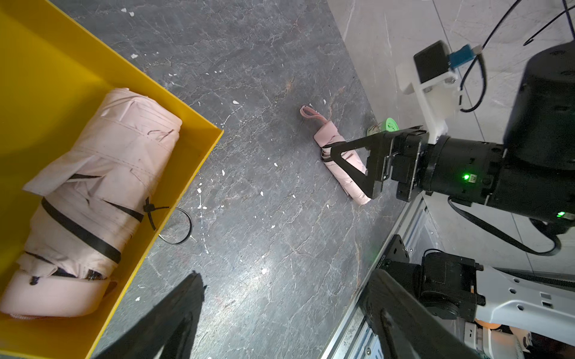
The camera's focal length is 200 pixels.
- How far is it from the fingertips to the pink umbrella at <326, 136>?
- 30 centimeters
